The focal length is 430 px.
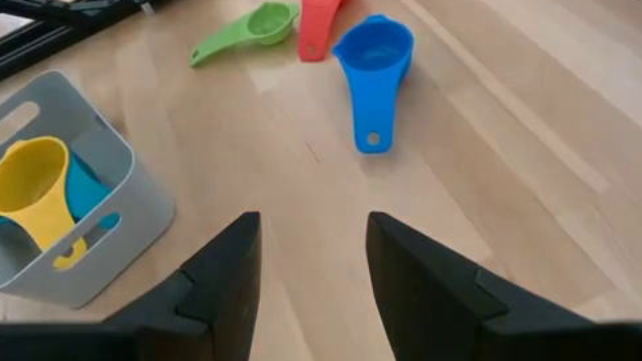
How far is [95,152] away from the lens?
42.3 centimetres

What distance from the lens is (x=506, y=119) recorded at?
0.358 m

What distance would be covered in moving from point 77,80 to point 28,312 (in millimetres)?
288

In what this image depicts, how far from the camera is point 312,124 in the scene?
39.5 cm

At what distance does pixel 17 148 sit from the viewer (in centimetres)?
34.5

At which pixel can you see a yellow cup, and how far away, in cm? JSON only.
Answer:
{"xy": [29, 184], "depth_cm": 35.3}

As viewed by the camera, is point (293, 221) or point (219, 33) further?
point (219, 33)

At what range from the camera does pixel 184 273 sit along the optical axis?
0.231ft

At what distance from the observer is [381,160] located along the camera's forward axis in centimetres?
36.1

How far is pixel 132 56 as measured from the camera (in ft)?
1.663

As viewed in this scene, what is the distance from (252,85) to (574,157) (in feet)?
0.937

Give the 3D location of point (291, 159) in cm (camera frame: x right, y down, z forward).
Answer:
(-2.7, -1.9, 38.0)

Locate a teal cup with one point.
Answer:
(91, 193)

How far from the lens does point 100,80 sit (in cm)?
49.8

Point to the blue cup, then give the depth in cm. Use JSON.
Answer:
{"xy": [373, 57], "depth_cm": 41.0}

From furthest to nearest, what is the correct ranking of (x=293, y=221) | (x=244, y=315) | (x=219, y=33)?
(x=219, y=33) → (x=293, y=221) → (x=244, y=315)

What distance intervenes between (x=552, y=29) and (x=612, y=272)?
0.218 meters

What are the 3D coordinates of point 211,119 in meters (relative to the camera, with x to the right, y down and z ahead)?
(-0.111, -0.061, 0.425)

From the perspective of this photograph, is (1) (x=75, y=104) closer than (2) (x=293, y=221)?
No

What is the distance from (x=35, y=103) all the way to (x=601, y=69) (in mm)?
495
